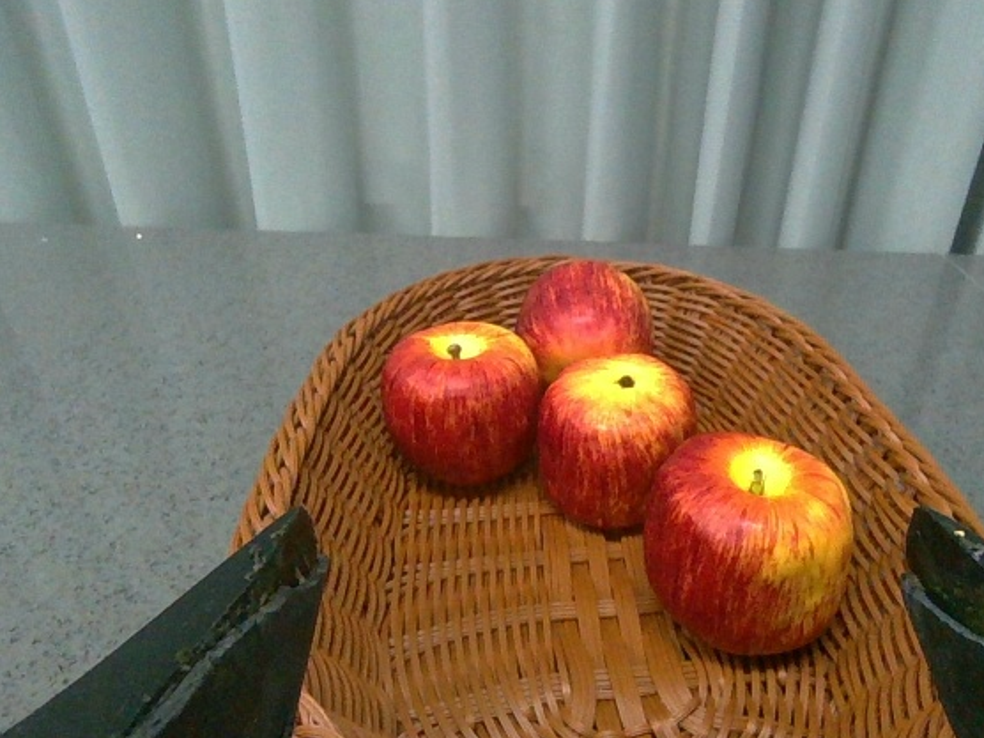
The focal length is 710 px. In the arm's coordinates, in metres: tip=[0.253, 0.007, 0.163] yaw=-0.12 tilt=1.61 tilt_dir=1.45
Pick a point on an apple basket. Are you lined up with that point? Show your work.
Apple basket: at (498, 643)
Where the gripper would land, going straight down: below the picture
Offset right in the picture ≈ -0.018 m
Offset up in the picture ≈ 0.097 m
Picture right, in the arm's axes = (cos(yaw), sin(yaw)) = (cos(-0.12), sin(-0.12)) = (0.993, -0.120)
Picture up, in the arm's axes = (-sin(yaw), cos(yaw)) = (0.120, 0.993)
Move = offset right · picture right + offset up · picture up = -0.018 · (0.993, -0.120) + 0.097 · (0.120, 0.993) = (-0.006, 0.098) m
Target = tip + move = (0.253, 0.007) + (-0.006, 0.098) = (0.247, 0.105) m
Length of the move = √((-0.006)² + 0.098²) = 0.098 m
Lined up (within 0.02 m)? 0.098 ≥ 0.02, so no
